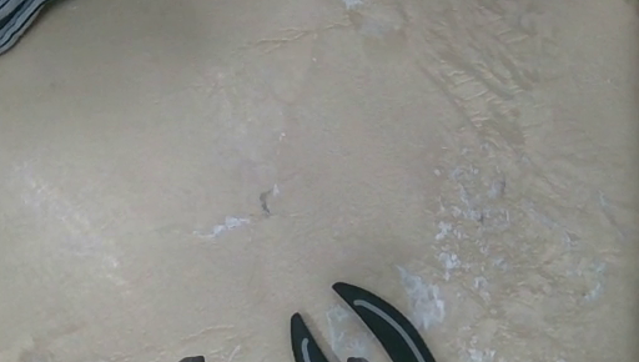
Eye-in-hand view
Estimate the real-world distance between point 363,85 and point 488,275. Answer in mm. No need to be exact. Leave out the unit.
110
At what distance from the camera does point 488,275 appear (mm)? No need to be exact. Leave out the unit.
258
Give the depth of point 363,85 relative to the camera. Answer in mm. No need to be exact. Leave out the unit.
277
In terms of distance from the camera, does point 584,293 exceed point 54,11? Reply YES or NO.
NO
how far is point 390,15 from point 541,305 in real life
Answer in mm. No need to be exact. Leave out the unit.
158
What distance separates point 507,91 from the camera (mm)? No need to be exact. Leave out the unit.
271
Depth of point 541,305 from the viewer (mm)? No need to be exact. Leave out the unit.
254
